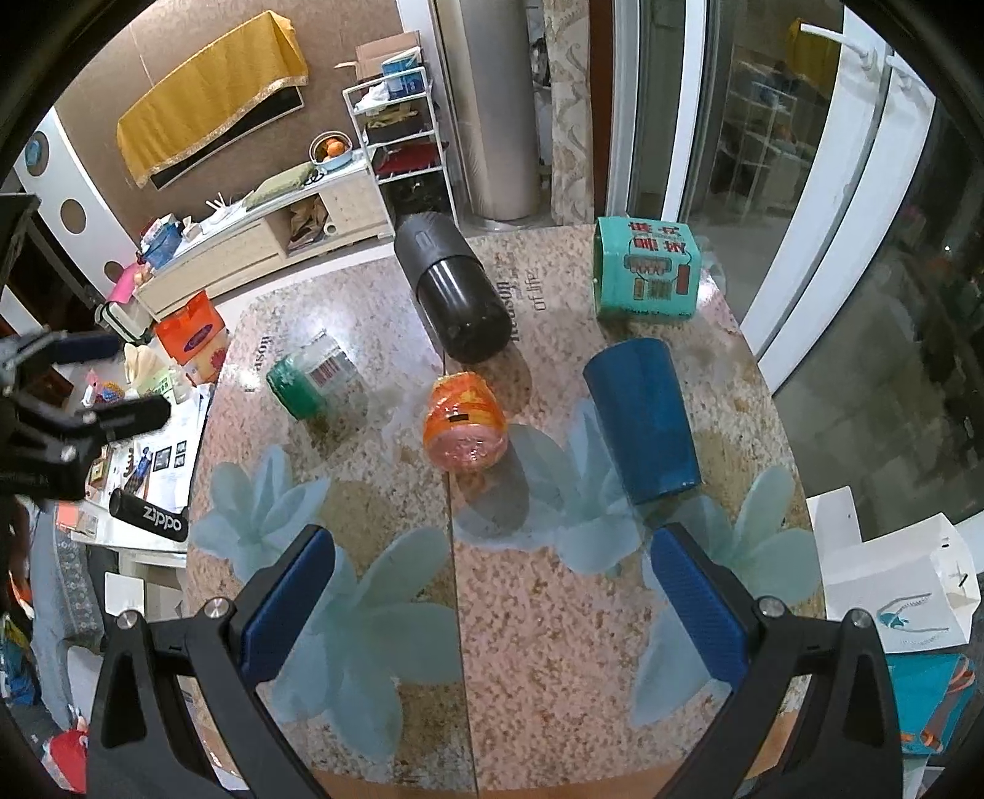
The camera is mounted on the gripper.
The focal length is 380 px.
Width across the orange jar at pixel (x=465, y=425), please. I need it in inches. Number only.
2.4

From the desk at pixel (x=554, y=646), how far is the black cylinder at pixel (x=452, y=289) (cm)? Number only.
30.5

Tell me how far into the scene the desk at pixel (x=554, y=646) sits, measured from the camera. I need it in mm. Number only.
242

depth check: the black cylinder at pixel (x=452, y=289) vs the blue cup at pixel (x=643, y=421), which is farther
black cylinder

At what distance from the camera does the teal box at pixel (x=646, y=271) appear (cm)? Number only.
28.5

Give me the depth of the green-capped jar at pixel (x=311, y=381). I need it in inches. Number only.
12.4

